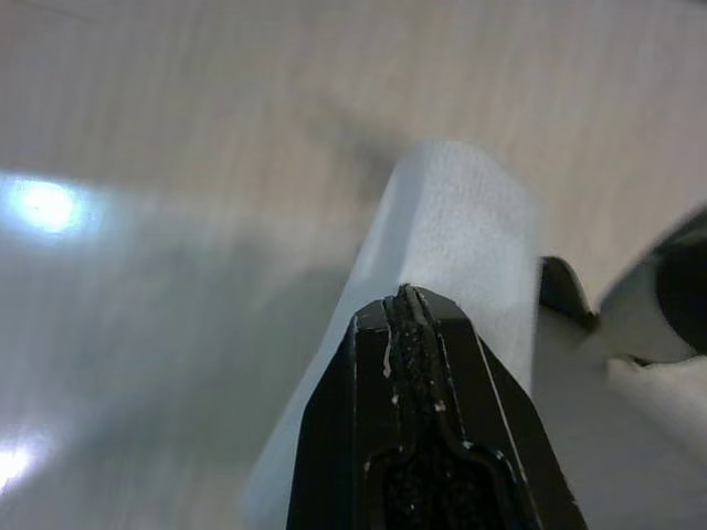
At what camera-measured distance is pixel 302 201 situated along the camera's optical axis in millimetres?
629

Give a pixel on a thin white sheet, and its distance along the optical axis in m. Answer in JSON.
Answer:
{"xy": [460, 237], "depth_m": 0.123}

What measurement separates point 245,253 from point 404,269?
1.792 feet

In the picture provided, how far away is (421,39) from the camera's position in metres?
0.620

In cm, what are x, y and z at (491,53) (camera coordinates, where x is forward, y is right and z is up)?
(62.0, 18.5, 29.1)

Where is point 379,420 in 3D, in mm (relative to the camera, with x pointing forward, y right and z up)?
(63, 3, -22)

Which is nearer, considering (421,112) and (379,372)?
(379,372)

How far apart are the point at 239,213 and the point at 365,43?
0.968 ft

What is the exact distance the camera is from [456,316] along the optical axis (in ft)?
0.268

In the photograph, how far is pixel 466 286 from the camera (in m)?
0.119

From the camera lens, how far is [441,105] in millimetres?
619

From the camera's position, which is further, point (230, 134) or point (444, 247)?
point (230, 134)

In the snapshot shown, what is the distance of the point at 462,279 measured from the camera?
0.119 meters

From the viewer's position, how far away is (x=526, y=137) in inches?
24.38

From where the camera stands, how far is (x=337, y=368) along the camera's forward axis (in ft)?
0.242

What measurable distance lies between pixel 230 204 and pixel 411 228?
1.812ft

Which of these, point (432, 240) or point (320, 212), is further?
point (320, 212)
